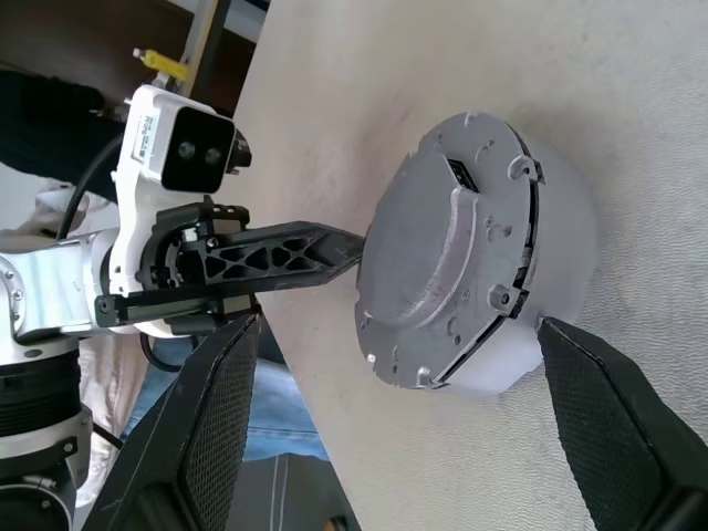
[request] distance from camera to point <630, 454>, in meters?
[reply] 0.067m
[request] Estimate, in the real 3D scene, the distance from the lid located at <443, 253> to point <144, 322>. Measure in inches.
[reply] 5.4in
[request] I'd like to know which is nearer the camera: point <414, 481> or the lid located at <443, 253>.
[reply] the lid located at <443, 253>
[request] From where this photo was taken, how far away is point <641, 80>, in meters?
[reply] 0.132m
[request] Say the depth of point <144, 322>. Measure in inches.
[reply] 7.5in
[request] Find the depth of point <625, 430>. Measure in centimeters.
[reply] 6.9cm
